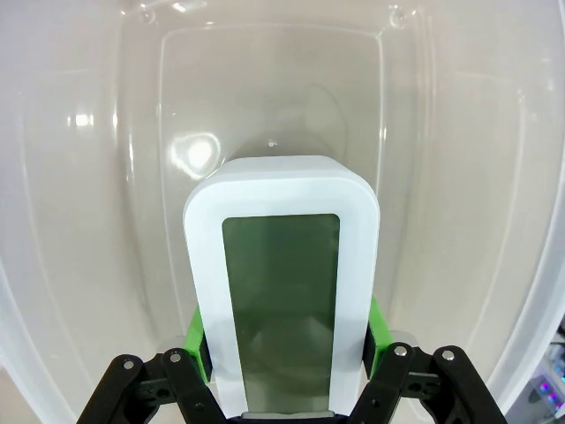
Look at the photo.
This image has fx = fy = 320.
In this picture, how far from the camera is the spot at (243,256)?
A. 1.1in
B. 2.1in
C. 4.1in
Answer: C
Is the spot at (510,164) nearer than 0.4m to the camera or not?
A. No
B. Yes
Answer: B
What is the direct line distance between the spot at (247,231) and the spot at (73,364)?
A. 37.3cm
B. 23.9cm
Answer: B
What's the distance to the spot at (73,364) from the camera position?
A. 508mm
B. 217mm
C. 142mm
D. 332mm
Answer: B
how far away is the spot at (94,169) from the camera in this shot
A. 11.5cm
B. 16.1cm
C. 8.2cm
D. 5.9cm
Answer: B
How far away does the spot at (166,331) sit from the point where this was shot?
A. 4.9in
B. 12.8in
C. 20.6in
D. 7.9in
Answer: D
